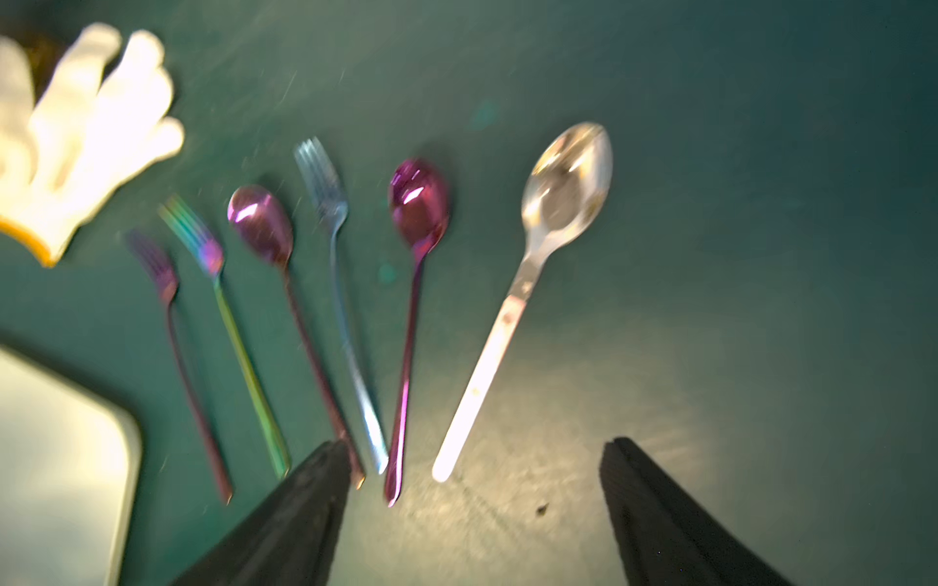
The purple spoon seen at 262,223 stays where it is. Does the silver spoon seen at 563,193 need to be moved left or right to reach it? left
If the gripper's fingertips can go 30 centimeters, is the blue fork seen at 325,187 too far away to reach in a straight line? no
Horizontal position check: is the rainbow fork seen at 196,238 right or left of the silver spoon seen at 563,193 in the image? left
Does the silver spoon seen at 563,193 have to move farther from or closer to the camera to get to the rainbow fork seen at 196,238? farther
